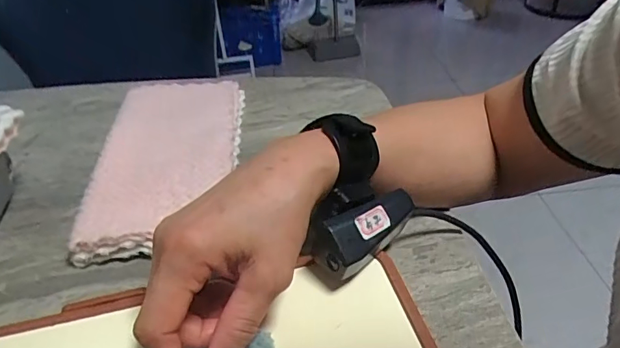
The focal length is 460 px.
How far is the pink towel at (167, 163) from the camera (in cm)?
41.3
